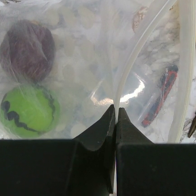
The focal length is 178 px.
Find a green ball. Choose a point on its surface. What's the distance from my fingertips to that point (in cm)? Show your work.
Where the fingertips would meet: at (116, 111), depth ≈ 14.9 cm
Green ball: at (29, 109), depth ≈ 29.4 cm
Ahead = object depth - fingertip depth = 29.4 - 14.9 = 14.5 cm
Right of the fingertips ≈ -15.2 cm
Down from the fingertips ≈ 1.6 cm
Total distance = √(ahead² + right² + down²) = √(14.5² + (-15.2)² + 1.6²) = 21.1 cm
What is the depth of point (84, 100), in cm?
33.9
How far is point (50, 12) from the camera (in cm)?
29.8
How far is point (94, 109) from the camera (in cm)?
34.8
